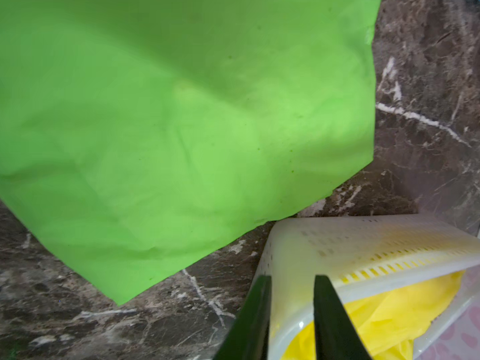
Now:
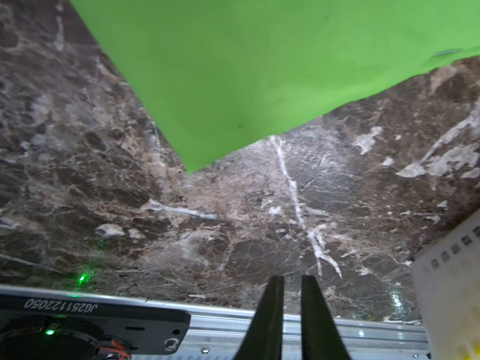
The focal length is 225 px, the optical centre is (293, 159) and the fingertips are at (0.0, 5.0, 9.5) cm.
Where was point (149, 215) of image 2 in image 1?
[80, 322]
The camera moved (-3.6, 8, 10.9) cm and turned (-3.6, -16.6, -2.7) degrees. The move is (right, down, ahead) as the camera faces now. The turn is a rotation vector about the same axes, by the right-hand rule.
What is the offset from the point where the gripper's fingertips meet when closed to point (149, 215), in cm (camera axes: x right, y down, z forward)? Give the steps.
Same point in image 1: (80, 322)
Lens distortion: small, but non-square pixels can throw off triangulation
Depth by eye ≈ 14.8 cm
Right of the camera ≈ -9.5 cm
Down from the camera ≈ 3.5 cm
From the fingertips = (right, down, depth) − fingertips = (-9.5, 3.5, 14.8) − (0.0, 5.0, 9.5) = (-9.5, -1.5, 5.3) cm
Is that point where the fingertips would close? no
